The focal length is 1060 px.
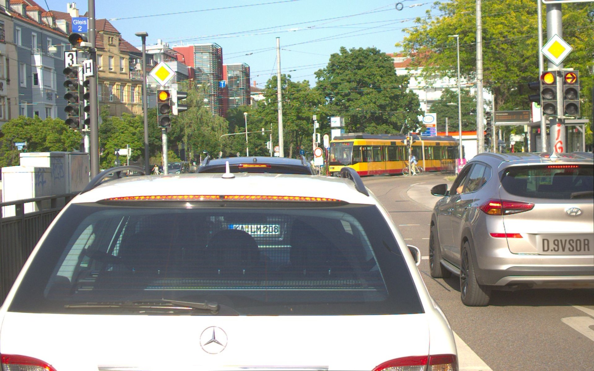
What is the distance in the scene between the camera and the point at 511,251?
10473 millimetres

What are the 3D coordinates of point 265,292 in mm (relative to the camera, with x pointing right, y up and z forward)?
(-93, -346, 3331)

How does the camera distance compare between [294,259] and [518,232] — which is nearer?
[294,259]

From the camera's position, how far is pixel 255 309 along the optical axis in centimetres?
343

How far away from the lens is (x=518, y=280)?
34.3 feet

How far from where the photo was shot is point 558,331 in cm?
979

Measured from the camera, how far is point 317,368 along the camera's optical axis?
334 cm

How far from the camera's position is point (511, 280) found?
1046 centimetres

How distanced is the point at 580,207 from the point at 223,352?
7.62 m

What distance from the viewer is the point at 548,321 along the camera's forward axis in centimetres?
1025

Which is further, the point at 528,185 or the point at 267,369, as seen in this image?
the point at 528,185

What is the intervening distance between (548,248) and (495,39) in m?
64.4

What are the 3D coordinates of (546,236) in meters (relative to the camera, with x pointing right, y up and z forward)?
(2.58, -0.56, 10.89)

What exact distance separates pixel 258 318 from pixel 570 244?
25.4 feet

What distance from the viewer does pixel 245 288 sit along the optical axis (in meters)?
3.48

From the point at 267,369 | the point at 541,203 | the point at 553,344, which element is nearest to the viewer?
the point at 267,369

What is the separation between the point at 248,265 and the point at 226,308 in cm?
63

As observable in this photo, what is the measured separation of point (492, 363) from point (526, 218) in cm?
249

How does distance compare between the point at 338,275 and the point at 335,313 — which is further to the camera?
the point at 338,275

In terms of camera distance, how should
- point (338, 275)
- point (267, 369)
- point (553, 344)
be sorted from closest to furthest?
point (267, 369) < point (338, 275) < point (553, 344)

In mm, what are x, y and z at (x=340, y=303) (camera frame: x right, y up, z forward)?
(143, -382, 3349)

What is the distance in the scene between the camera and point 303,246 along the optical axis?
3.64 meters

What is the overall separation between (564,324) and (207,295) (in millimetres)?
7483
